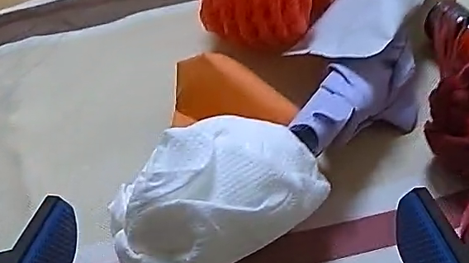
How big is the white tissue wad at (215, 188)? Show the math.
Actual span: about 5.5 cm
Edges: (113, 243), (300, 143)
Span in the image = sqrt((300 - 113)^2 + (243 - 143)^2) = 212 px
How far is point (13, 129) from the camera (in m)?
0.189
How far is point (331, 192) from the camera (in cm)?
15.4
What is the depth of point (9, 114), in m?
0.196
